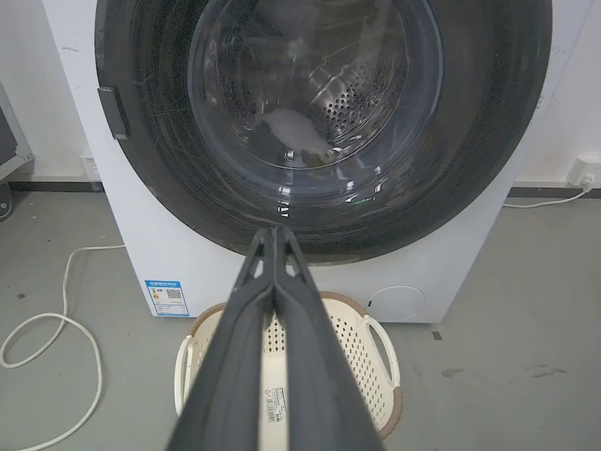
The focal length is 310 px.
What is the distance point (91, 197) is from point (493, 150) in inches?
47.44

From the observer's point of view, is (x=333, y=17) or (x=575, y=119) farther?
(x=575, y=119)

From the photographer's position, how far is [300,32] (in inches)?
14.16

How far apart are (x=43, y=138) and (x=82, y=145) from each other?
0.140 m

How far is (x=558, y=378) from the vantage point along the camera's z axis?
23.76 inches

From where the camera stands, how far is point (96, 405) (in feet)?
1.688

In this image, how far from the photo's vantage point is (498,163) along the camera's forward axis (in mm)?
373

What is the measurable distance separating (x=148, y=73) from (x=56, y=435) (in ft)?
1.969

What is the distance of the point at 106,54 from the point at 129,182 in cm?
18.1

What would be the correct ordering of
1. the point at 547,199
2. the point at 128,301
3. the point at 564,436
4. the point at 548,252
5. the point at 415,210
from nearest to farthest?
the point at 415,210 → the point at 564,436 → the point at 128,301 → the point at 548,252 → the point at 547,199

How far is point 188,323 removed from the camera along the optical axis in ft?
2.152

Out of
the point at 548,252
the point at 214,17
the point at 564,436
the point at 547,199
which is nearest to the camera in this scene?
the point at 214,17

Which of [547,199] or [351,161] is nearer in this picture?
[351,161]

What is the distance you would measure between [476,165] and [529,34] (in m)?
0.141

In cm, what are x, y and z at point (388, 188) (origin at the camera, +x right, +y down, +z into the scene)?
(11.6, -4.9, 41.6)

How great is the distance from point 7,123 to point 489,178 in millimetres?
1308

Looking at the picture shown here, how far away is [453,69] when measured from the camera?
1.113 ft

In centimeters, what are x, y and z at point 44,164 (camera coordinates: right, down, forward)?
(-92.5, -22.0, 101.0)

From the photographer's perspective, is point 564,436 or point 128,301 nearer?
point 564,436

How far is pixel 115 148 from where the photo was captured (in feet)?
1.312

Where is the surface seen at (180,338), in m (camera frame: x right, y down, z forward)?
(-0.253, 0.239, 0.627)

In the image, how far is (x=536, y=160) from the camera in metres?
1.031

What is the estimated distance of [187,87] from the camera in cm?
36.9
